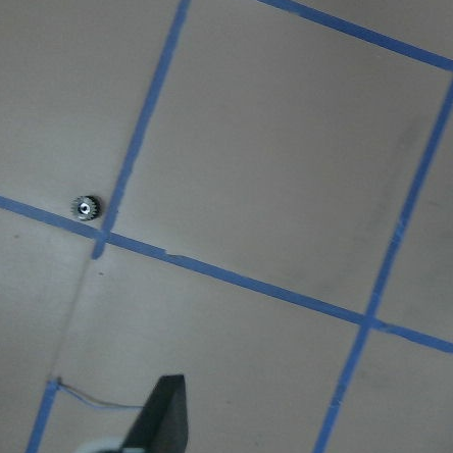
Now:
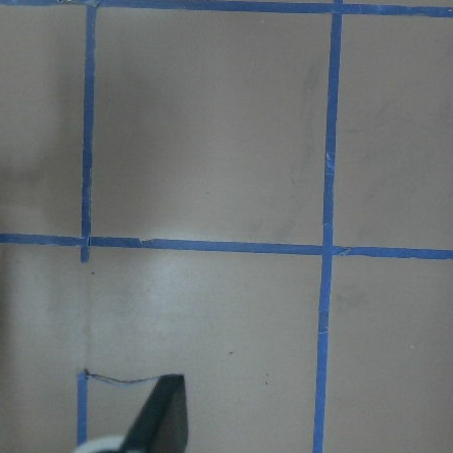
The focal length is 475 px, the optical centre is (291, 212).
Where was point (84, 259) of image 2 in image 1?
[95, 255]
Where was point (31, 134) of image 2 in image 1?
[76, 96]
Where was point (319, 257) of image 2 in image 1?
[356, 326]
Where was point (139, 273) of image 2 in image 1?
[153, 289]
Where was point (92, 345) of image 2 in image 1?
[75, 352]
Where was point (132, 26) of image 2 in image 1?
[230, 12]
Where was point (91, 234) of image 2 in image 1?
[112, 229]
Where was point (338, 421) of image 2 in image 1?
out of view
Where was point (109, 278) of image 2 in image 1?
[118, 284]
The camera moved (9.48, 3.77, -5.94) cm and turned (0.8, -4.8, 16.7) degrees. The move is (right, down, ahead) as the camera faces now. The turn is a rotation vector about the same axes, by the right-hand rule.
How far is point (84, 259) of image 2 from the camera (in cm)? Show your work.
Match in image 1: (95, 255)
Lens distortion: small
With the camera's turn undone = (95, 255) rotated by (-0.8, 4.8, -16.7) degrees = (160, 308)
Disparity in x = 160 - 84 = 76 px
Pixels from centre = 160 - 291 = -131 px
Depth = (focal length · move right - pixels from centre · move ahead) / disparity = (475 · 9.48 - (-131) · (-5.94)) / 76 = (4503 - 778.14) / 76 = 3724.86 / 76 = 49.0 cm
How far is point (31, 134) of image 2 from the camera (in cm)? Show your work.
Match in image 1: (76, 96)
Lens distortion: small
With the camera's turn undone = (76, 96) rotated by (-0.8, 4.8, -16.7) degrees = (100, 165)
Disparity in x = 100 - 31 = 69 px
Pixels from centre = 100 - 291 = -191 px
Depth = (focal length · move right - pixels from centre · move ahead) / disparity = (475 · 9.48 - (-191) · (-5.94)) / 69 = (4503 - 1134.54) / 69 = 3368.46 / 69 = 48.8 cm
